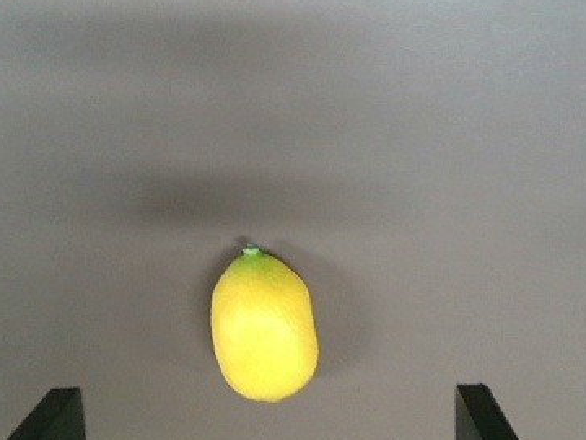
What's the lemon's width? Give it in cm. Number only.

5.5

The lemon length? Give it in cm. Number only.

8.6

